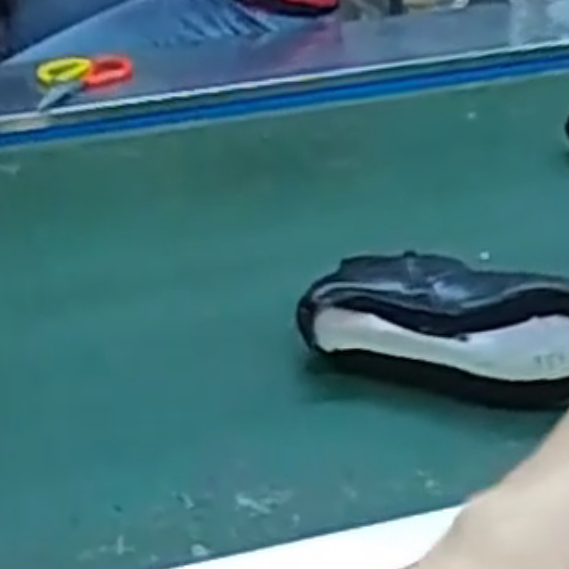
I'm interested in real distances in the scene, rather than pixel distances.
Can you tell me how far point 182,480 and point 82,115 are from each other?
66.5 centimetres

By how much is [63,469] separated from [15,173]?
20.29 inches

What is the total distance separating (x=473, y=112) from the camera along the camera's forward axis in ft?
4.338

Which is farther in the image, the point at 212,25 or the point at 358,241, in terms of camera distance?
the point at 212,25

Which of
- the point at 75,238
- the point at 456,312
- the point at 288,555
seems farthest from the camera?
the point at 75,238

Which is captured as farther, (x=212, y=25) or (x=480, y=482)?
(x=212, y=25)

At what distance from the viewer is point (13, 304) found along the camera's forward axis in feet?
3.185

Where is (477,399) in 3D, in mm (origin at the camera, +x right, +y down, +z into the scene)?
(128, 77, 768)

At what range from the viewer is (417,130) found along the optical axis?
127.1cm

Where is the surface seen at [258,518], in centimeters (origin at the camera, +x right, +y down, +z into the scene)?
(-1.5, 13.8, 67.5)

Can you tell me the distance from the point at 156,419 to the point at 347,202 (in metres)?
0.388

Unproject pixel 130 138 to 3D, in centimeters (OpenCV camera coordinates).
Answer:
(-16.9, -16.1, 125.0)

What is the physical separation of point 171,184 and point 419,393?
478mm

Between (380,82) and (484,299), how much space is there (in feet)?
2.061

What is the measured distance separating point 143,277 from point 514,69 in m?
0.591

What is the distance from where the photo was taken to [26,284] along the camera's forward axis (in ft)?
3.265

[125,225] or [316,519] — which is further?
[125,225]

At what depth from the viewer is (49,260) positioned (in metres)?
1.029

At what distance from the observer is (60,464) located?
2.446ft

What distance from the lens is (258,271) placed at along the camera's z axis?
3.413 feet

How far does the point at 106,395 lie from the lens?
836 millimetres

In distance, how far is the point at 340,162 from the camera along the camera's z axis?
46.99 inches

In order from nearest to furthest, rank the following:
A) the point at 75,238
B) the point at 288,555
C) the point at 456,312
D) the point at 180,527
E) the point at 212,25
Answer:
the point at 288,555 → the point at 180,527 → the point at 456,312 → the point at 75,238 → the point at 212,25
